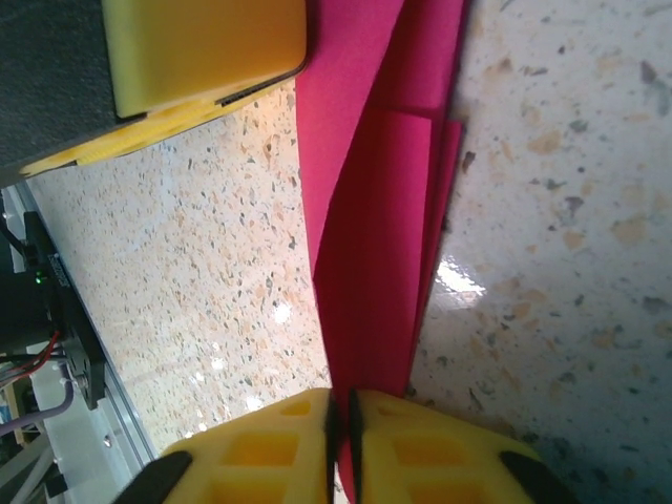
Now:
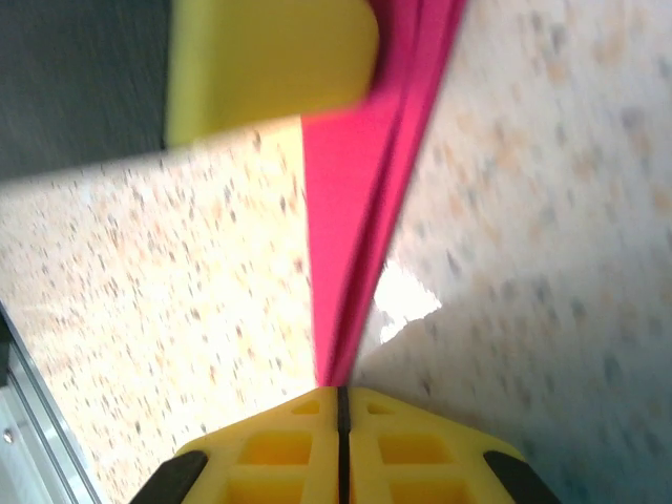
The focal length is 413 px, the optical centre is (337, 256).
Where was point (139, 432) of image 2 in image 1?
hidden
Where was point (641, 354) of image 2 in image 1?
out of view
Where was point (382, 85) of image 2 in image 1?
moved
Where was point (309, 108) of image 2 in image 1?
moved
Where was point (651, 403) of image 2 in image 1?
out of view
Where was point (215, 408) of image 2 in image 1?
hidden
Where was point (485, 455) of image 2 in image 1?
on the gripper
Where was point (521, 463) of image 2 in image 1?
on the gripper
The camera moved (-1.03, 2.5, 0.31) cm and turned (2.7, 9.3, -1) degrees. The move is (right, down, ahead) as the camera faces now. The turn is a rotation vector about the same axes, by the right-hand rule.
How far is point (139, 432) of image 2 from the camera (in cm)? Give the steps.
Same point in image 1: hidden, so can't triangulate
Depth ≈ 16.5 cm
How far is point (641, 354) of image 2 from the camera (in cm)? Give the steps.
Same point in image 1: out of view, so can't triangulate
Depth ≈ 6.0 cm
